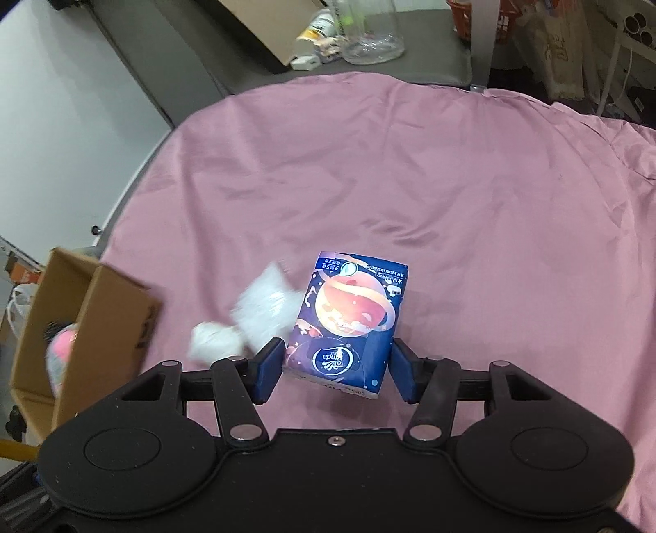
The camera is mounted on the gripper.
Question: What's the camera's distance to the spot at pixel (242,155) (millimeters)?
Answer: roughly 331 mm

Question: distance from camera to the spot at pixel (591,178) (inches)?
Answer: roughly 8 in

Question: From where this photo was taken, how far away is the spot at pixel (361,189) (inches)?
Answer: roughly 11 in

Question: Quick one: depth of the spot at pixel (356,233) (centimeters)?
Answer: roughly 25 cm

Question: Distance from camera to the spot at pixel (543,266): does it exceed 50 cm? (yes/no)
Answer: no

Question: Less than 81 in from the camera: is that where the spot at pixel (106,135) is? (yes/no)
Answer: yes

